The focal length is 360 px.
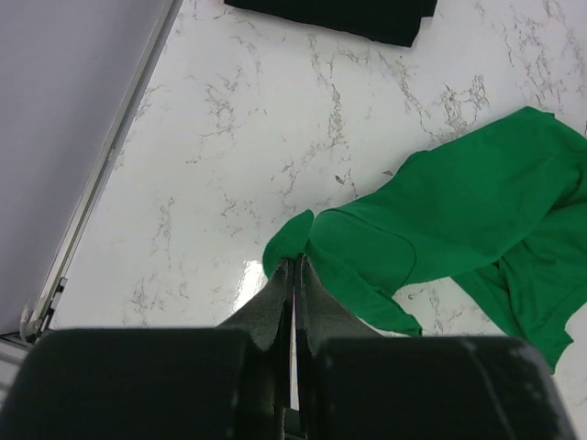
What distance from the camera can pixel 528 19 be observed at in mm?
505

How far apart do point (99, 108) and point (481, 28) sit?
1.777 ft

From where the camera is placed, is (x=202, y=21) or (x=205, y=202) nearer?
(x=205, y=202)

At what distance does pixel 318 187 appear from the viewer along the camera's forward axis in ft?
1.514

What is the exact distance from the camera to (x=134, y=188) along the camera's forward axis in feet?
1.515

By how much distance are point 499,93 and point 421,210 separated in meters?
0.213

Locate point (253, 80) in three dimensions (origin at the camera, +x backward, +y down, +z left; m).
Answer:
(-0.488, -0.193, 0.061)

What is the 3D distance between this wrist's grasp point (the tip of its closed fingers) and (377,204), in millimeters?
300

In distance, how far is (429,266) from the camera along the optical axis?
367 mm

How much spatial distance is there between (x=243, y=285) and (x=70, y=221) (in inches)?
9.64

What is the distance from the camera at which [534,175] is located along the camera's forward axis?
430 mm

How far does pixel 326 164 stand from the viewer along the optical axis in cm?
46.7

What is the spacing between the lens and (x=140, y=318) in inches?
17.06

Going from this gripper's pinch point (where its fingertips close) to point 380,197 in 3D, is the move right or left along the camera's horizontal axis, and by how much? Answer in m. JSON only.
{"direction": "right", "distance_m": 0.100}

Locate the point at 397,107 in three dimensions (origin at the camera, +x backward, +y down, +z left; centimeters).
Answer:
(-48.1, -15.3, -13.3)

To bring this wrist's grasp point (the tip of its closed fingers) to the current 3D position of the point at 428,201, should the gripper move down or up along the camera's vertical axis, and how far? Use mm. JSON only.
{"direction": "up", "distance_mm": 43}

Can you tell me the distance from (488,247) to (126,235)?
0.434m

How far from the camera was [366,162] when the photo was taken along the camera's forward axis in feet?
1.533

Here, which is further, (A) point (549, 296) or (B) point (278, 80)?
(B) point (278, 80)

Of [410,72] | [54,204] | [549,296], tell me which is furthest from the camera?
[410,72]

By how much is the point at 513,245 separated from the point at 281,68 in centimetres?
36.7

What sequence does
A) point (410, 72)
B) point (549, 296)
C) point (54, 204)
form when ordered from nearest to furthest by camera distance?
point (549, 296) → point (54, 204) → point (410, 72)

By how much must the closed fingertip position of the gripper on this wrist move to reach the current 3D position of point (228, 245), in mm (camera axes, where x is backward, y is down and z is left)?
(-300, 11, 85)

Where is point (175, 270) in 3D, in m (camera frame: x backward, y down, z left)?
(-0.443, 0.061, 0.152)

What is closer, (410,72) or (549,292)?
(549,292)

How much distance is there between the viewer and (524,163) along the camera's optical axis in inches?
17.31

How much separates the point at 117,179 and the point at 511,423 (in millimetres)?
507
